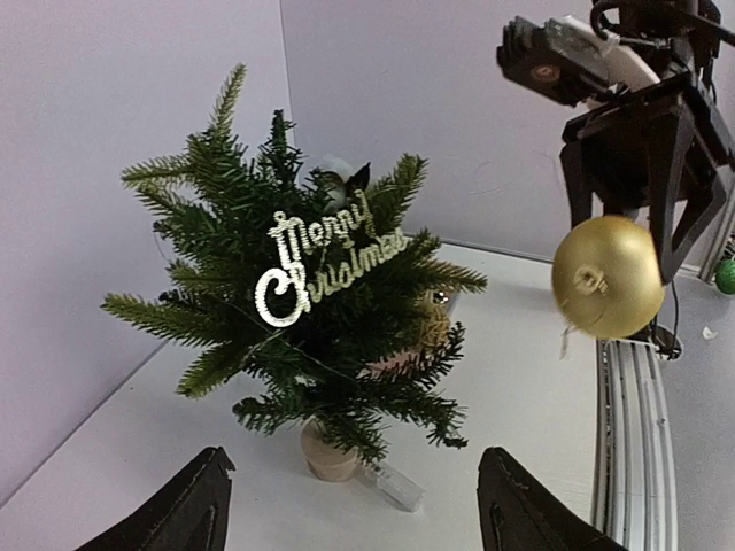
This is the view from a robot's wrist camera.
**Question:** To centre the gold bauble in view, should the wrist camera pan right or left?
(A) left
(B) right
**Answer:** (B) right

**Question:** If this photo were turned upside down, would the gold bauble show up to the right or left of the tree?
(A) left
(B) right
**Answer:** (A) left

